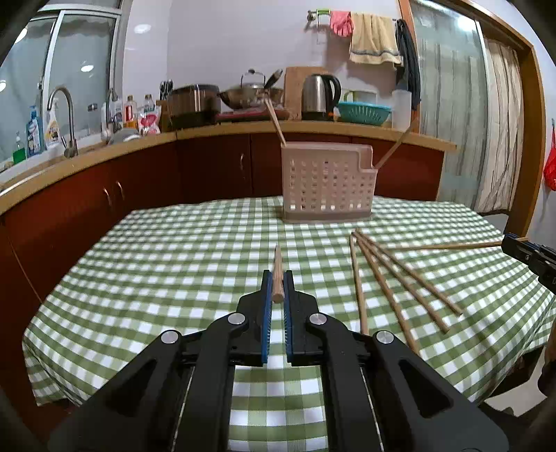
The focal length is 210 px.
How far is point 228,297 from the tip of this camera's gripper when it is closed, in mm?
135

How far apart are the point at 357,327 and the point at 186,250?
27.7 cm

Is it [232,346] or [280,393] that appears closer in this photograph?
[232,346]

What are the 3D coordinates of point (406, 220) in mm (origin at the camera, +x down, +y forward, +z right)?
(-9, 416, 284)

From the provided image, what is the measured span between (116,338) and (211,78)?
153.6 cm

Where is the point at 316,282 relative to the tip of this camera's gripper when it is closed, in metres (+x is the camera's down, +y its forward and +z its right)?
(0.039, 0.134, 0.049)

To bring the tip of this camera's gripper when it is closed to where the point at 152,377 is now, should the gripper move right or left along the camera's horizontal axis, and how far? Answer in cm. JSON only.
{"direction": "left", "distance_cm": 3.5}

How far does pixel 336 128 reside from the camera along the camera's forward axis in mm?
646

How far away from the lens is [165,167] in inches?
31.30

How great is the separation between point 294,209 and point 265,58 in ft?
3.927

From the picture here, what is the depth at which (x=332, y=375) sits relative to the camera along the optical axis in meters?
0.047

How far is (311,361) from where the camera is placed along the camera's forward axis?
6.2 centimetres

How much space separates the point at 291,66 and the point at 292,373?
137.6 cm

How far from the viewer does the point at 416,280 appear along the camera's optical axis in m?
0.248

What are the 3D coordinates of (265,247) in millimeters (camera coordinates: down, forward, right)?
(37, 338, -20)

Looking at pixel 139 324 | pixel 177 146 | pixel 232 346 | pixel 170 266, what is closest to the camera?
pixel 232 346

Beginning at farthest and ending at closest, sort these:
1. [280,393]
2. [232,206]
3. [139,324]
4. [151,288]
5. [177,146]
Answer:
1. [177,146]
2. [232,206]
3. [151,288]
4. [139,324]
5. [280,393]

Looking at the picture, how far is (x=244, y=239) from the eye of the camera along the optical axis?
0.361m

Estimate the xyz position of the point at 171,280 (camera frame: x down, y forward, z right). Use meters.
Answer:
(0.078, 0.262, -0.148)

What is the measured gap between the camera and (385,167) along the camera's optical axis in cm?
67.0

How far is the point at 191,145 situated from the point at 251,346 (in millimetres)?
919

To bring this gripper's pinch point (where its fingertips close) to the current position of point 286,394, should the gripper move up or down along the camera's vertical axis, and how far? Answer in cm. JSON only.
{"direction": "down", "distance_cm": 10.6}

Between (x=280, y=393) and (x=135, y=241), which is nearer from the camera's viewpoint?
(x=280, y=393)

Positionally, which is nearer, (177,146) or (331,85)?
(331,85)

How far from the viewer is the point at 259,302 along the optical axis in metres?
0.088

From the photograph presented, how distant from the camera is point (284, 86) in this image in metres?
1.091

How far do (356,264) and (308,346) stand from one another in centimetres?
24.1
